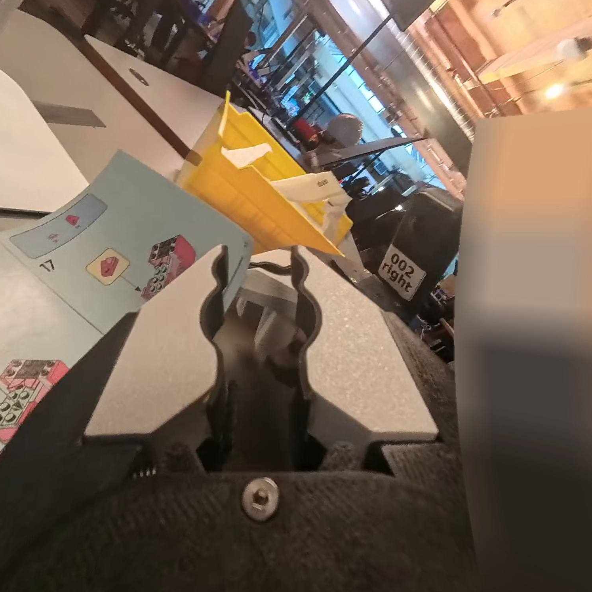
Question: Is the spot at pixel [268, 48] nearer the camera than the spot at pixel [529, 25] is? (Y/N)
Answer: N.

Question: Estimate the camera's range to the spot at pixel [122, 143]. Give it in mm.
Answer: 325

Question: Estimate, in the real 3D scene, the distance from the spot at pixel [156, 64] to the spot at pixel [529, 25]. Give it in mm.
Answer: 4399

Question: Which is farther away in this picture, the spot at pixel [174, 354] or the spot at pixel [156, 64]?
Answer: spot at pixel [156, 64]

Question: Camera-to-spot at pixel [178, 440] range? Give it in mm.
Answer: 64

